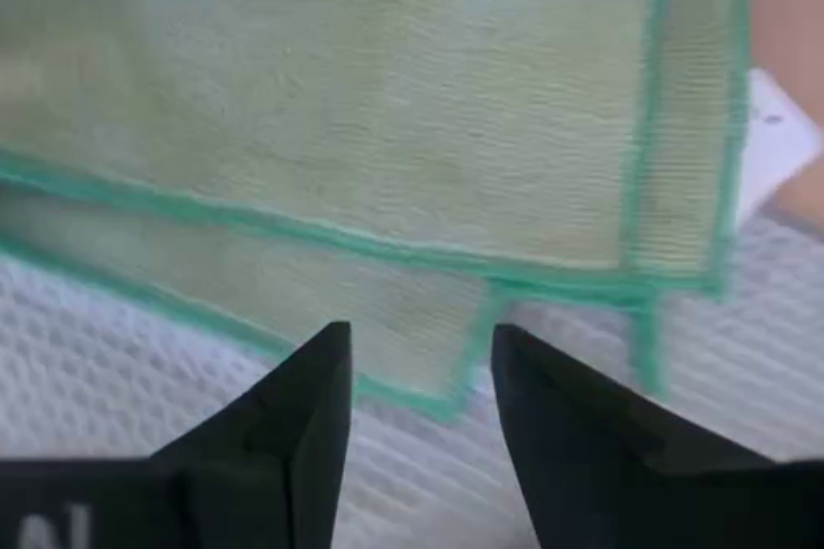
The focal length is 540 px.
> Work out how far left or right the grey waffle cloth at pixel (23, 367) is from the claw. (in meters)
0.117m to the left or so.
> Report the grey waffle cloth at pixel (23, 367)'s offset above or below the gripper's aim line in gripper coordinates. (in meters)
It's 0.029m down.
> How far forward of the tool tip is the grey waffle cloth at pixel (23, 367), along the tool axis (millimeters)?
39mm.
